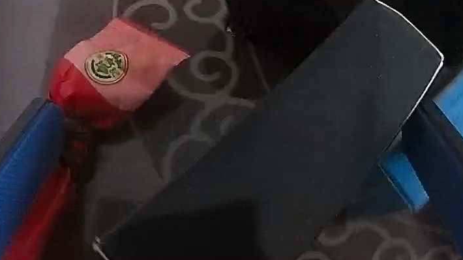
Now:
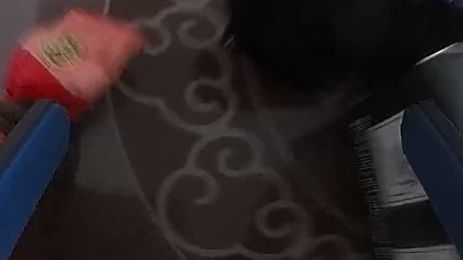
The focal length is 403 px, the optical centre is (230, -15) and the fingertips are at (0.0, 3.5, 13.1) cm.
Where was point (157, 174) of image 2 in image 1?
[163, 142]
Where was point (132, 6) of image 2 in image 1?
out of view
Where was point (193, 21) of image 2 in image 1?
out of view
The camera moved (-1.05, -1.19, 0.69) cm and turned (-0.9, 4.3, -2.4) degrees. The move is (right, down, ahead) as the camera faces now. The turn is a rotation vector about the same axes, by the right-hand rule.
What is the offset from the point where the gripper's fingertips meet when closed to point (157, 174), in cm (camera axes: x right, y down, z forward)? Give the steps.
Same point in image 1: (163, 142)
Lens distortion: too large to triangulate
Depth ≈ 12.4 cm
Right of the camera ≈ -2.5 cm
Down from the camera ≈ 6.4 cm
From the fingertips = (right, down, depth) − fingertips = (-2.5, 6.4, 12.4) − (0.0, 3.5, 13.1) = (-2.5, 2.9, -0.7) cm
Between the fingers? no
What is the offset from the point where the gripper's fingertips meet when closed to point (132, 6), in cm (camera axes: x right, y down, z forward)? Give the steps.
Same point in image 1: out of view, so can't triangulate
Depth ≈ 15.7 cm
Right of the camera = (x − centre x) × depth ÷ focal length = (132 − 230) × 15.7 ÷ 403 = -3.8 cm
Down from the camera = (y − centre y) × depth ÷ focal length = (6 − (-15)) × 15.7 ÷ 403 = 0.8 cm
From the fingertips = (right, down, depth) − fingertips = (-3.8, 0.8, 15.7) − (0.0, 3.5, 13.1) = (-3.8, -2.7, 2.6) cm
Between the fingers? no
